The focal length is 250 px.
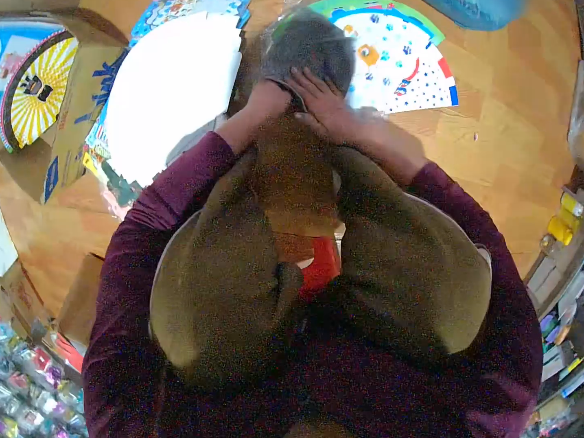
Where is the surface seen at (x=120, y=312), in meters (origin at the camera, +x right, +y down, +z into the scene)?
(-0.173, 0.095, 0.195)

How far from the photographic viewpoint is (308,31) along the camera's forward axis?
14.02 inches

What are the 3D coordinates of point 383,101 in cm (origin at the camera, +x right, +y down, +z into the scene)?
(18.5, -23.6, 43.8)

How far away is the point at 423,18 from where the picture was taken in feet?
1.08

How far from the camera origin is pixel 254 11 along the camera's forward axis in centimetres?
35.9

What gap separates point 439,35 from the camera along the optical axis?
1.138ft

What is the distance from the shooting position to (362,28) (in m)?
0.35

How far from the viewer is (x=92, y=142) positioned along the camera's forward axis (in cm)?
42.4

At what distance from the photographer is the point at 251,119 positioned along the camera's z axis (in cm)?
33.0

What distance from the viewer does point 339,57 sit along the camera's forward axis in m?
0.38

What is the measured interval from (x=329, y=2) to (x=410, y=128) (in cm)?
31.7

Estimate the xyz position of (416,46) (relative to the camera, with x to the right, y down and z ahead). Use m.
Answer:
(0.251, -0.344, 0.366)

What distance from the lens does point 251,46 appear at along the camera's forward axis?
38.8 centimetres
